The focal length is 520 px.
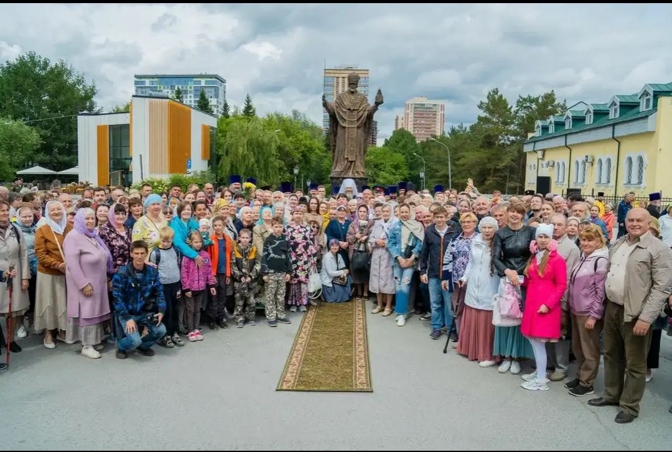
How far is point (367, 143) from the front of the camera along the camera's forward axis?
16.2m

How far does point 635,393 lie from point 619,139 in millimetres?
30554

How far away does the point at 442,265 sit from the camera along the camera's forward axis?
7.07 m

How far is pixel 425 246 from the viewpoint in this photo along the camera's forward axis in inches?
287

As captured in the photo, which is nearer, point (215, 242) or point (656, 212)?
point (215, 242)

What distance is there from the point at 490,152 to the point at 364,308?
46.6 metres

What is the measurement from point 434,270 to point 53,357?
4931 mm

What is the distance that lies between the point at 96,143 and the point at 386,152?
38.9m

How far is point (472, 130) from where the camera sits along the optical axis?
179ft

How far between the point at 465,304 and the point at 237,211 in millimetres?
4989

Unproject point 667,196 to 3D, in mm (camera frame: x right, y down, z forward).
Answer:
(16953, -1525, 26469)

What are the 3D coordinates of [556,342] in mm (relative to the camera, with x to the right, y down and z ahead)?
(2394, 1263, 5625)

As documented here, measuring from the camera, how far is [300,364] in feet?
19.5

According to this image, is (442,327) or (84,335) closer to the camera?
(84,335)

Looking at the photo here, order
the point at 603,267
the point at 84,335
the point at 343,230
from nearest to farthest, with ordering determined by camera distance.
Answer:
the point at 603,267
the point at 84,335
the point at 343,230

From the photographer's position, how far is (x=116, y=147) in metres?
44.7

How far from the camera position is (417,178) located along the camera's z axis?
7719 cm

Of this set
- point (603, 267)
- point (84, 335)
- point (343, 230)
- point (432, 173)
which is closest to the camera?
point (603, 267)

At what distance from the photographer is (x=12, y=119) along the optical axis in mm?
48125

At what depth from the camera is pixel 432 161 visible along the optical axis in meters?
68.1

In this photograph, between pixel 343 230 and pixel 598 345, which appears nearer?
pixel 598 345

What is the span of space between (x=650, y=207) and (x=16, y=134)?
4451 centimetres

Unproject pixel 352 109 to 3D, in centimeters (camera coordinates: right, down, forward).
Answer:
(50, -351, 1565)
